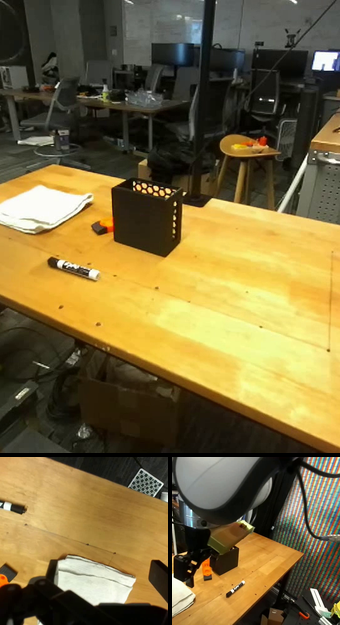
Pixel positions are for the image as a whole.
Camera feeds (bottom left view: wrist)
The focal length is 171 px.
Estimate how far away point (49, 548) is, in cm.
39.8
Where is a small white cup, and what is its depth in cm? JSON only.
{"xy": [167, 497], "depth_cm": 125.4}
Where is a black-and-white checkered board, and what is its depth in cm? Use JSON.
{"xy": [146, 482], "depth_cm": 125.4}
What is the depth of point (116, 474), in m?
1.24
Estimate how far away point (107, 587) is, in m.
0.43
